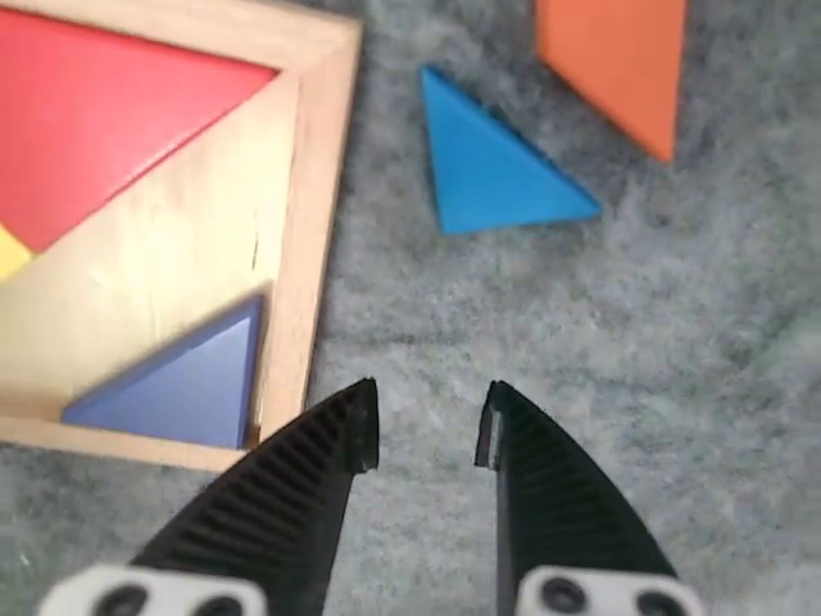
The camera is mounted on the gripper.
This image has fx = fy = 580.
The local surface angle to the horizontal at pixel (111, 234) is 3°.
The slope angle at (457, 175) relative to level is 3°.
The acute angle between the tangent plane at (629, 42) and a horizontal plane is 4°.
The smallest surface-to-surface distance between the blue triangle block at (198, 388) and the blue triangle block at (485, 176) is 46 mm.
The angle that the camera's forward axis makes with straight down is 31°.
